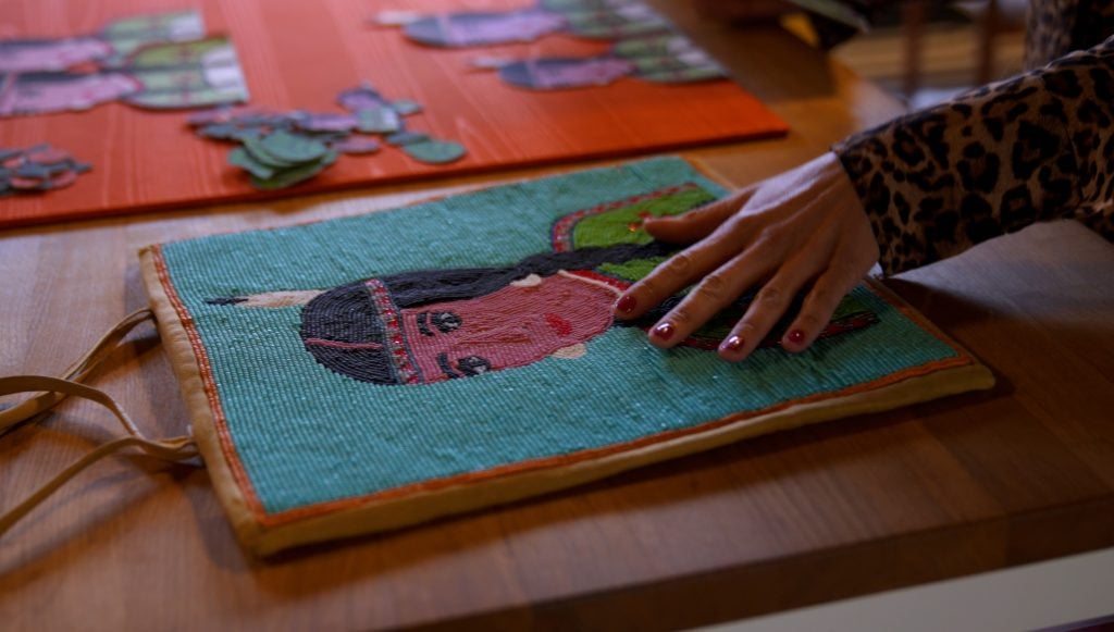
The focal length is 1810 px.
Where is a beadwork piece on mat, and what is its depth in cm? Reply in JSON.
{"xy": [482, 352], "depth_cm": 100.3}
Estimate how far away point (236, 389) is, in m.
0.965
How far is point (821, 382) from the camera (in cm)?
96.9
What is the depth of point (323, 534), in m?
0.872
